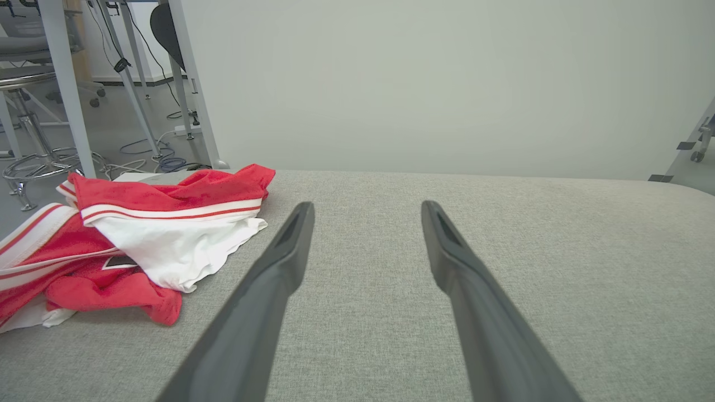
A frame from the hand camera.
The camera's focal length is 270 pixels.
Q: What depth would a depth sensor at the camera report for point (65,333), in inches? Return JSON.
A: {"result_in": 8.3}
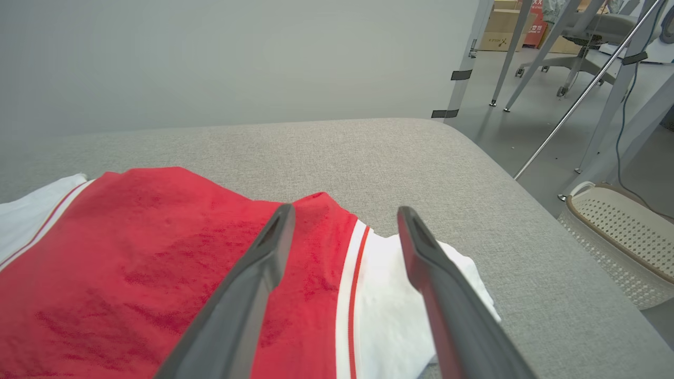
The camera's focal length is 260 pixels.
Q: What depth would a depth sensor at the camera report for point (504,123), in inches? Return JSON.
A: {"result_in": 55.2}
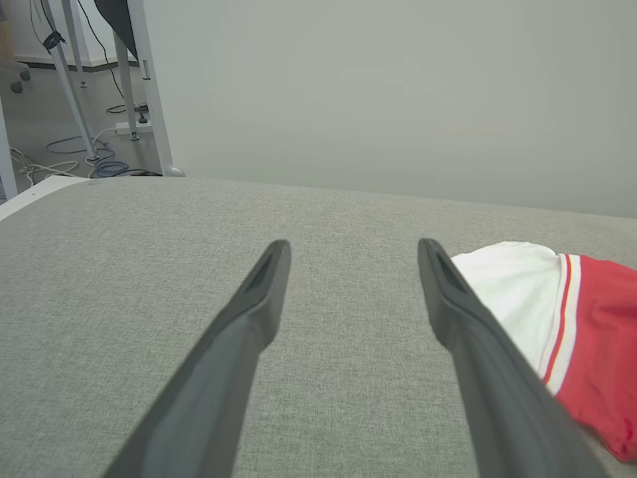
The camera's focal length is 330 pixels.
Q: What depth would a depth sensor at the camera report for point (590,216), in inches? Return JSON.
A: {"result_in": 17.1}
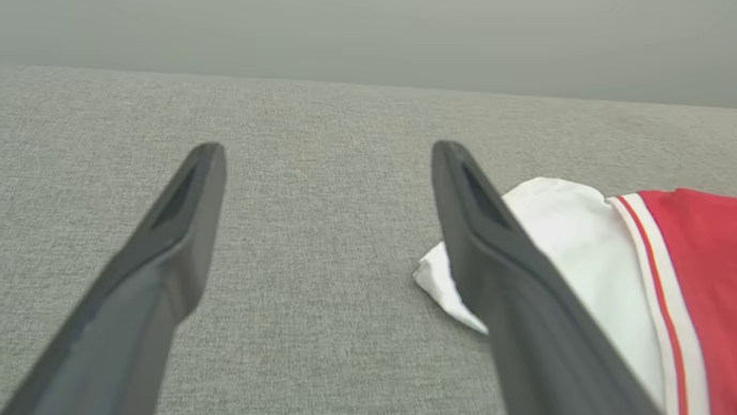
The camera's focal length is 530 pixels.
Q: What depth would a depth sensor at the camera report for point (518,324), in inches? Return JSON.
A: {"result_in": 3.0}
